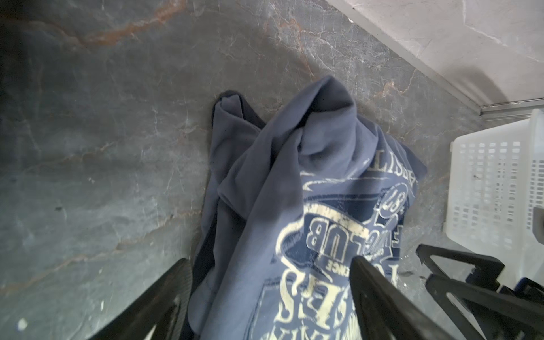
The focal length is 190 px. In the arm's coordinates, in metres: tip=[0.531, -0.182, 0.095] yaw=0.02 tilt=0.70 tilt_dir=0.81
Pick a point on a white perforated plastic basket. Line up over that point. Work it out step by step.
White perforated plastic basket: at (495, 194)
Spot straight below the gripper: (234, 241)
Gap right in the image: about 0.433 m
Gap up in the image: about 0.005 m
Image right, in the arm's axes = (cos(yaw), sin(yaw)) = (cos(0.02), sin(0.02)) = (1.000, 0.020)
Image up, in the arm's axes = (-sin(yaw), cos(yaw)) = (-0.020, 1.000)
Move = gap right * image right + gap up * image up = 0.433 * (1.000, 0.020) + 0.005 * (-0.020, 1.000) = (0.433, 0.014) m
Goal = tip + move = (0.531, -0.182) + (0.433, 0.014) = (0.964, -0.168) m
Length of the move = sqrt(0.433^2 + 0.014^2) = 0.433 m
Lined up to begin with (within 0.02 m)? 0.433 >= 0.02, so no
